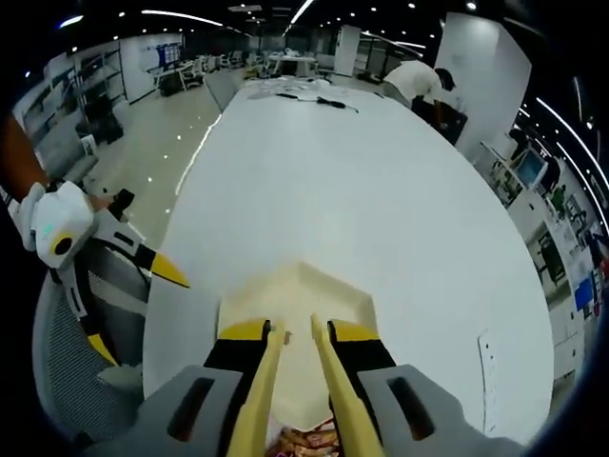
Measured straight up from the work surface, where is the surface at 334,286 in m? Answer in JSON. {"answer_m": 0.024}
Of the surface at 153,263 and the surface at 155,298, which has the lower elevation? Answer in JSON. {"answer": "surface at 155,298"}
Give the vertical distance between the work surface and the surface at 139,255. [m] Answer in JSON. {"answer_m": 0.122}
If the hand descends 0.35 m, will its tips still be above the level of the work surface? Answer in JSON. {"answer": false}
